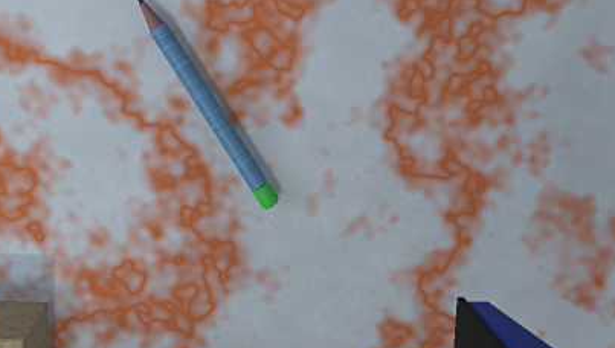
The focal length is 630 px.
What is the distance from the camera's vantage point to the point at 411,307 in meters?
0.314

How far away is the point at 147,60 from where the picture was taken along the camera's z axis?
10.69 inches

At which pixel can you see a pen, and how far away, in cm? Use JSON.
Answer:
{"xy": [209, 107], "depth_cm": 27.1}

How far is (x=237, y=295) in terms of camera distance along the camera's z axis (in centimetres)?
30.3

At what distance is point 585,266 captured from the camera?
0.318 meters

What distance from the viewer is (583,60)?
294 mm

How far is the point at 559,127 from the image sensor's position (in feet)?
0.986

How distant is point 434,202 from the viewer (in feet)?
0.993
